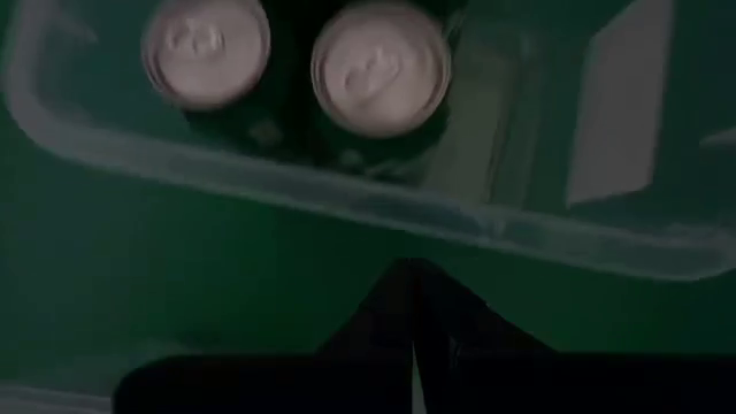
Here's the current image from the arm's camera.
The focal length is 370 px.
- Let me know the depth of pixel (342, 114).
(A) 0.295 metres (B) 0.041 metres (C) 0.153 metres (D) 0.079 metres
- (C) 0.153 metres
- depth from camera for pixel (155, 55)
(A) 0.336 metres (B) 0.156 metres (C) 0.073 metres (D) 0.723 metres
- (B) 0.156 metres
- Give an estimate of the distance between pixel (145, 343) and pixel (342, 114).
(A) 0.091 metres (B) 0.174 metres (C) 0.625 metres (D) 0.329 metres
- (B) 0.174 metres
